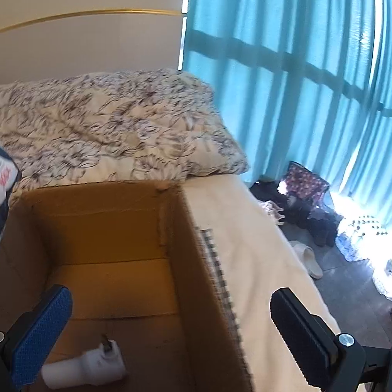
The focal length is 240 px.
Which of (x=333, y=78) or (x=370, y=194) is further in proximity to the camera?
(x=370, y=194)

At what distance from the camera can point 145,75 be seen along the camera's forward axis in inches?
28.28

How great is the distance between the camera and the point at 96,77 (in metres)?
0.736

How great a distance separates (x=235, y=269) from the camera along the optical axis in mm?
381

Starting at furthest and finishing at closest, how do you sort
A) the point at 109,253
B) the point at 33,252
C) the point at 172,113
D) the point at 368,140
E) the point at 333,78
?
the point at 368,140
the point at 333,78
the point at 172,113
the point at 109,253
the point at 33,252

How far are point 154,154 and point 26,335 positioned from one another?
476 millimetres

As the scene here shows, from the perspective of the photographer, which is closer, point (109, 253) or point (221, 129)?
point (109, 253)

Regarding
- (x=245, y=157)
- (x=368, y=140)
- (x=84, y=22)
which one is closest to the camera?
(x=245, y=157)

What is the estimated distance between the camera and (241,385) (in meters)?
0.114

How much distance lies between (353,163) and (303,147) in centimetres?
56.8

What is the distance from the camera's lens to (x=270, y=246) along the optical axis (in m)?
0.438

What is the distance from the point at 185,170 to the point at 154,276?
27.1cm

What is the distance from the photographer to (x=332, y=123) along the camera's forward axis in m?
1.588

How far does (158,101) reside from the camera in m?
0.668

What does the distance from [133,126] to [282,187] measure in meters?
1.508

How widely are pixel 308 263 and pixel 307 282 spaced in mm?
1019

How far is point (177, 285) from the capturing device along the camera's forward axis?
316 mm

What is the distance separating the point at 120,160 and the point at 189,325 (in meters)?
0.387

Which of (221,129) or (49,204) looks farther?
(221,129)

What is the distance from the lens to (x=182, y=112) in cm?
65.1

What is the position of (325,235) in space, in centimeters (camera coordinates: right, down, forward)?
(90.1, 24.8, 146.6)

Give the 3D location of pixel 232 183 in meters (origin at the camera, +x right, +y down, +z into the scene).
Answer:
(0.096, -0.034, 0.626)

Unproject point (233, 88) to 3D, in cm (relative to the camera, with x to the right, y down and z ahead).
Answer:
(23.3, -64.6, 132.1)
